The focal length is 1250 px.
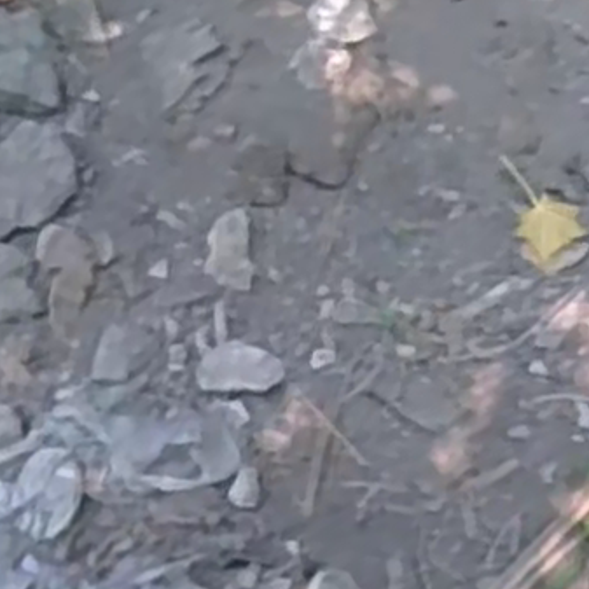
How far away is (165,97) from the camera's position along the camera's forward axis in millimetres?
1167

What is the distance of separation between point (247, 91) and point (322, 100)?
74 millimetres

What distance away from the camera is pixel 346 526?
95.4 centimetres

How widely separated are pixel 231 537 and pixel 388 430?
14.7cm

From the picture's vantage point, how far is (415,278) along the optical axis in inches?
42.09

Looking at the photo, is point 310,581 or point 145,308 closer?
point 310,581

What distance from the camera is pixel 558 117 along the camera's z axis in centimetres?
113.7

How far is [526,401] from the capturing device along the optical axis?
1014 mm

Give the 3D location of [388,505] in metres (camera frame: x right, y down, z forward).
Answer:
(0.073, 0.162, 0.964)

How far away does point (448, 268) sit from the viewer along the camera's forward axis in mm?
1073

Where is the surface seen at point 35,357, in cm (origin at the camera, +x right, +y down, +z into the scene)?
(-21.6, 5.2, 107.9)

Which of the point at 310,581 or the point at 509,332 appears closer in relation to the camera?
the point at 310,581

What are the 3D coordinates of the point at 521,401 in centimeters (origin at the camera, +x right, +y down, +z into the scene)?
(18.5, 8.7, 101.3)

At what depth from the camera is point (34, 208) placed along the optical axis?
3.647 feet

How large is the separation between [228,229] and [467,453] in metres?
0.286

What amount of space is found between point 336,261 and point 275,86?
189 mm

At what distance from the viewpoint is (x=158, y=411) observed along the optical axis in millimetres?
1022

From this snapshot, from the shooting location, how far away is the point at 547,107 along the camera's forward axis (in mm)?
1141

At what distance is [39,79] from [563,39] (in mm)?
486

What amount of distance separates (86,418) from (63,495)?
66 mm
